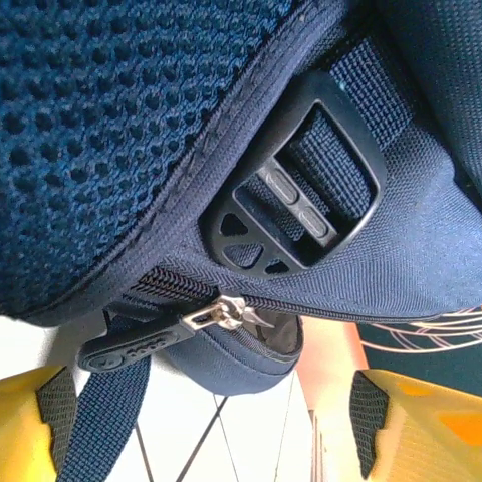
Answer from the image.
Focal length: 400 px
(1) After a quarter turn counterclockwise, is the black plastic buckle at column 298, row 191 above or below the dark strap at column 102, row 422? Answer in JSON.
Solution: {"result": "above"}
(2) Suppose a fan blew on the dark strap at column 102, row 422 from the side that faces away from the centre of the picture. Which way would it get pushed, right or left? Answer in JSON.
Solution: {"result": "right"}
(3) If this image loads line by line from the top down, which of the dark strap at column 102, row 422 or the black plastic buckle at column 298, row 191 appears on screen first? Answer in JSON.
Solution: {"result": "the black plastic buckle"}
(4) If you read the image row by row starting at the bottom edge, which of the dark strap at column 102, row 422 or the black plastic buckle at column 298, row 191 comes up first? Answer in JSON.
Solution: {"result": "the dark strap"}
